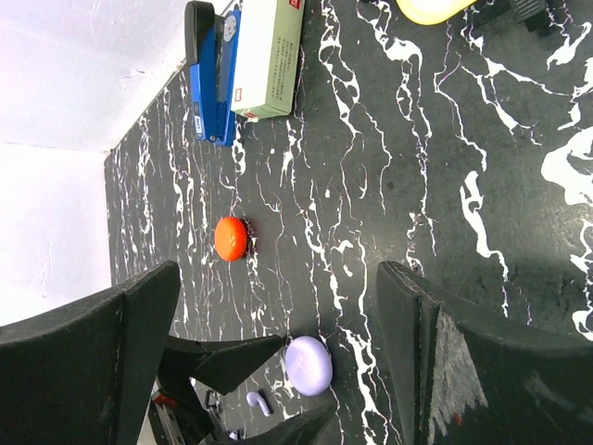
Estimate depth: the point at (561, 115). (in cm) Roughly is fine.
19 cm
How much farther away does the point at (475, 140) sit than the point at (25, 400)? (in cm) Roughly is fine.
16 cm
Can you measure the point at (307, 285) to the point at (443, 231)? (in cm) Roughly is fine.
14 cm
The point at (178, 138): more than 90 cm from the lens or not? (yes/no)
No
